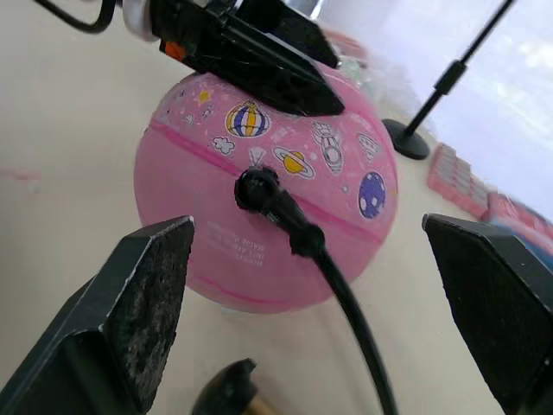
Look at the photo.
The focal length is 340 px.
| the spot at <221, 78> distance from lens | 18 cm |
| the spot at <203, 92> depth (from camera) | 18 cm |
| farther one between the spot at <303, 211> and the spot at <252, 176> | the spot at <303, 211> |
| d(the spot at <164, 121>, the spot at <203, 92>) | 3 cm |
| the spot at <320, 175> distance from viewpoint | 18 cm |
